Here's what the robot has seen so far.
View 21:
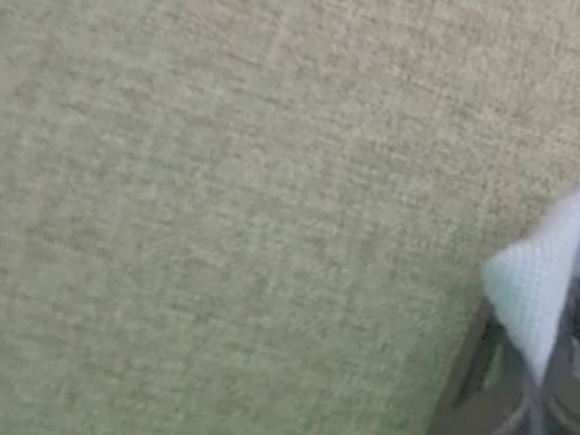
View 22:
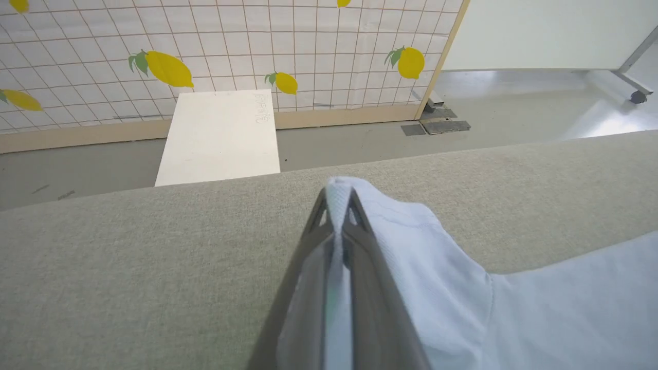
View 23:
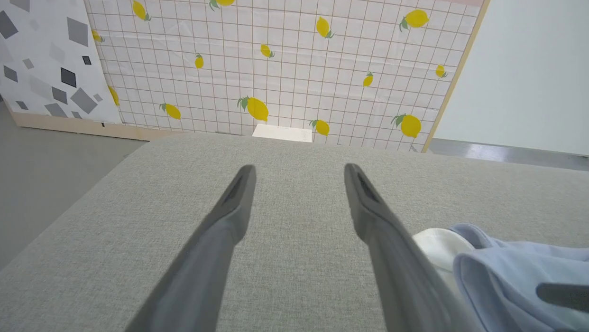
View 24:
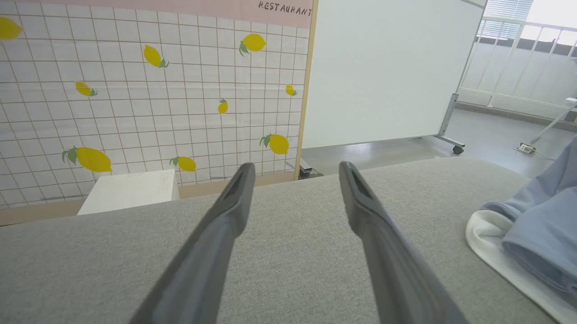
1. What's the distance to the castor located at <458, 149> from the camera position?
~136.2 centimeters
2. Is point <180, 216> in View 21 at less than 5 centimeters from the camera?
No
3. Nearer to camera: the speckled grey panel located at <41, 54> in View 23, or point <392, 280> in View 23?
Point <392, 280> in View 23
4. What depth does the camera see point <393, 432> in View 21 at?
~10.3 centimeters
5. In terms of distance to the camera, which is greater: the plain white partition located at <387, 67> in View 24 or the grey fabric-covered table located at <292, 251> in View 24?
The plain white partition
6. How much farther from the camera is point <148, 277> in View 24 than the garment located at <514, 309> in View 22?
4.4 centimeters
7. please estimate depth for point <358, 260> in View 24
~22.0 centimeters
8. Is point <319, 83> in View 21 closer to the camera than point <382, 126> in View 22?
Yes
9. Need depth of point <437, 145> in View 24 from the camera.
~151.2 centimeters
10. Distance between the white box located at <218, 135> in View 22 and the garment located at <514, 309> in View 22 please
~54.3 centimeters
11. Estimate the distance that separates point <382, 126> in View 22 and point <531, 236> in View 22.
~66.9 centimeters
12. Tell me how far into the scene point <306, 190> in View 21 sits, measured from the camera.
~10.9 centimeters
